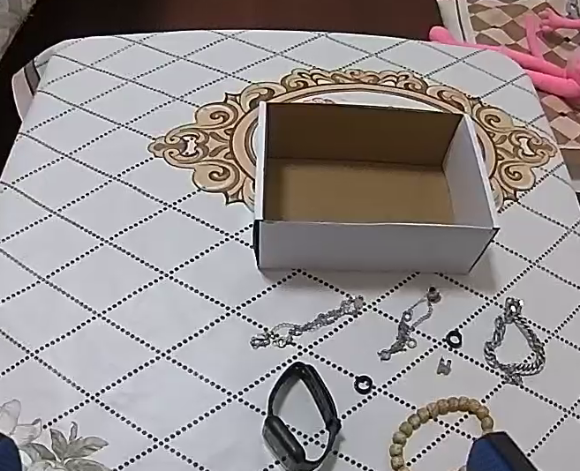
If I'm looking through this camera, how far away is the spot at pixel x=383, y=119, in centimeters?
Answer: 45.5 centimeters
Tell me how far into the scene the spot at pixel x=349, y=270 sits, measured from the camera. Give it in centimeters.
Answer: 43.8 centimeters
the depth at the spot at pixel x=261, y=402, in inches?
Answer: 14.9 inches
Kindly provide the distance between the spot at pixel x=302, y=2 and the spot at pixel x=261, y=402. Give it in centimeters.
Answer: 126.5 centimeters
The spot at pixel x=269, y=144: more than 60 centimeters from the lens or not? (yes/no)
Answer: no
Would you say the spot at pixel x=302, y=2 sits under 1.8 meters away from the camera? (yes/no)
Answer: yes
